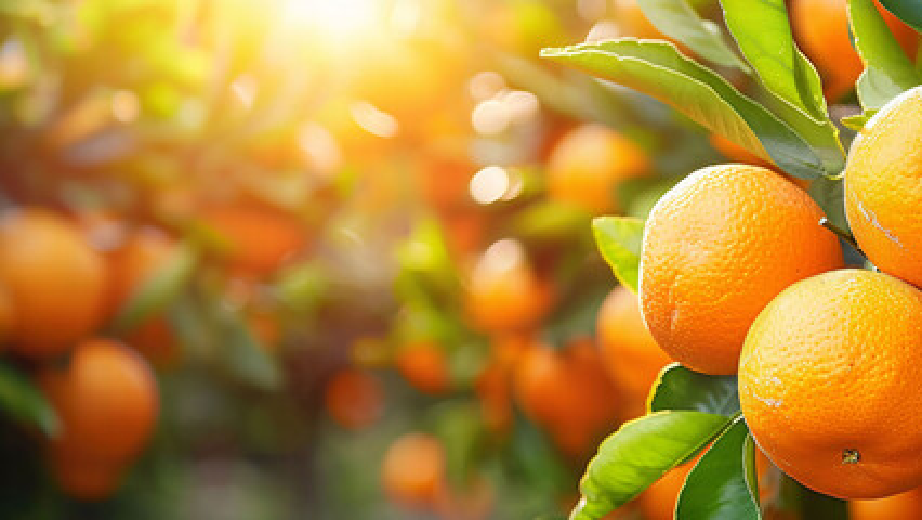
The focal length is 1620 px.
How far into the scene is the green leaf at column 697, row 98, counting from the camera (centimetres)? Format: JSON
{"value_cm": 51.4}
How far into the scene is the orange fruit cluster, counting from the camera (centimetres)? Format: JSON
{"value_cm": 47.6}
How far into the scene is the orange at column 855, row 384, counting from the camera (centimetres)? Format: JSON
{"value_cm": 47.6}
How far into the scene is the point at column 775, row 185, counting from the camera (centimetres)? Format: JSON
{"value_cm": 51.9}
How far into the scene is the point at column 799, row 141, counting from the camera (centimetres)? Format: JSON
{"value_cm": 52.8}
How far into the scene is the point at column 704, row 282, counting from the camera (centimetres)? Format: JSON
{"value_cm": 50.5}
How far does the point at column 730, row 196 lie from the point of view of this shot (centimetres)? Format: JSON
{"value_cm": 51.3}
